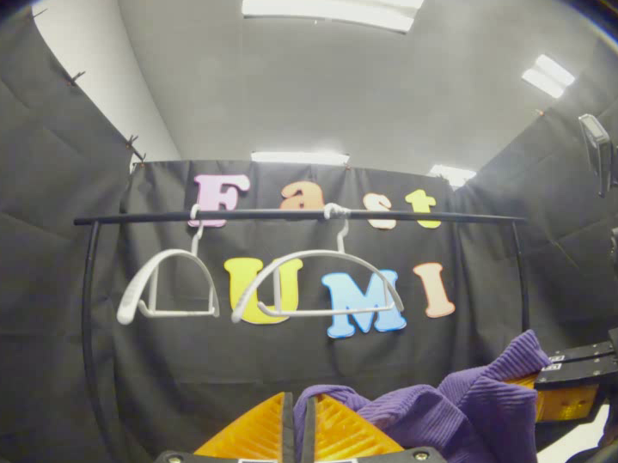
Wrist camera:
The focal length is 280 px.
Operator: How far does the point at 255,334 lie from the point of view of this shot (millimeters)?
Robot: 904mm from the camera.
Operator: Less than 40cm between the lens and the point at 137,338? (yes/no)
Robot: no
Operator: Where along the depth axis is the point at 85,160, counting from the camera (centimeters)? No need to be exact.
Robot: Depth: 83cm.
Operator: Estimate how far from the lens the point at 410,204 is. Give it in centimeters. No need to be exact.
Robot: The depth is 130cm.
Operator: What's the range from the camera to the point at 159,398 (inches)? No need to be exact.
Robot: Maybe 28in.
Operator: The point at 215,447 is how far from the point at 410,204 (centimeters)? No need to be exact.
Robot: About 137cm apart.
